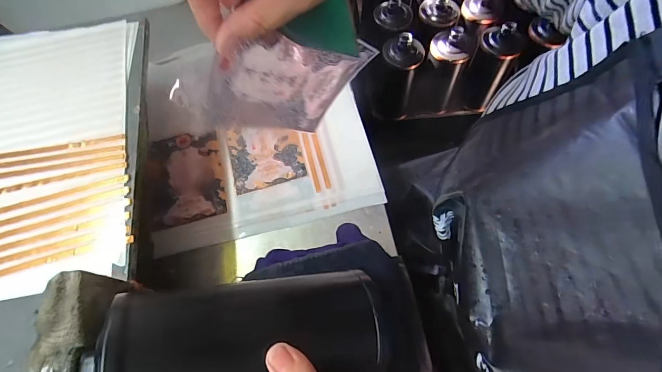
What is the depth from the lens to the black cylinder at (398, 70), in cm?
78.7
